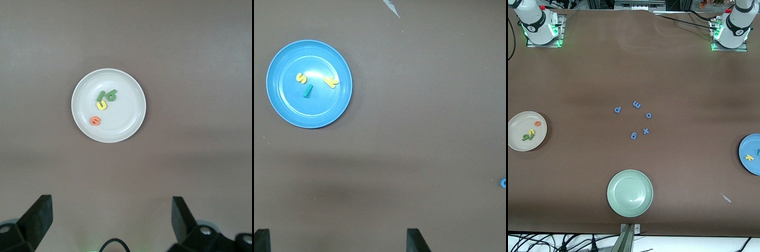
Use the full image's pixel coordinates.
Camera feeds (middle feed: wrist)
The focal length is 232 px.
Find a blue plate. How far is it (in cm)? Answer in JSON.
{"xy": [286, 101], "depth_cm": 55.2}
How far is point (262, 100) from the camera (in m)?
0.56
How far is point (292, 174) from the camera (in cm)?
59.0
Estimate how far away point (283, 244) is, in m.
0.62
